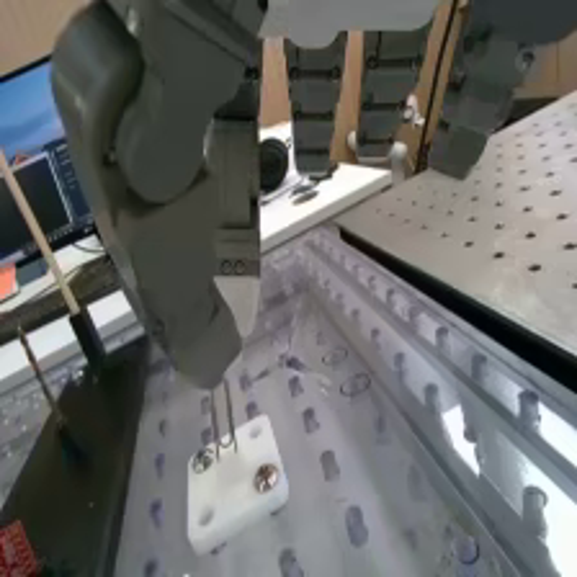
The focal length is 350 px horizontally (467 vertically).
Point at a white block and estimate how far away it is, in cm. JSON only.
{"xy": [238, 501], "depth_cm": 13.3}
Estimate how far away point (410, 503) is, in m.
0.118
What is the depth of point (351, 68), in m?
2.527
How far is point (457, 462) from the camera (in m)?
0.124
